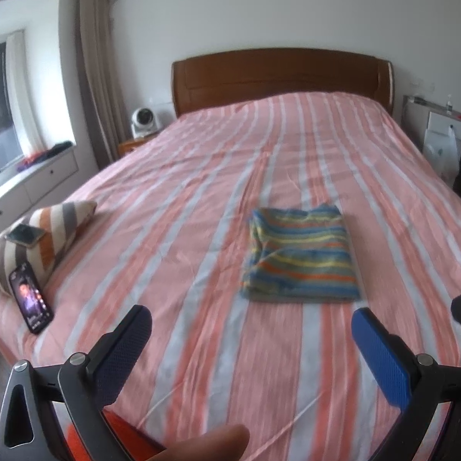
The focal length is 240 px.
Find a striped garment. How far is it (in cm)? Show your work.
Pixel: (300, 256)
Edges: (248, 254), (351, 252)
Size in the image = √((351 - 248)² + (254 - 252)²) = 103 px
Physical size ≈ 18.6 cm
Distance from the camera = focal length · physical size / size in the image = 240 · 18.6 / 103 = 43.3 cm
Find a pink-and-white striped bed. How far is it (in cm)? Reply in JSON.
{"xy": [215, 202], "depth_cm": 61.2}
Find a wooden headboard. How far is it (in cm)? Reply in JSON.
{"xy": [280, 79], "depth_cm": 150.0}
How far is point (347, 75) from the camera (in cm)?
138.5
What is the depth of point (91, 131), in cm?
176.2
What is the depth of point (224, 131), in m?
1.28
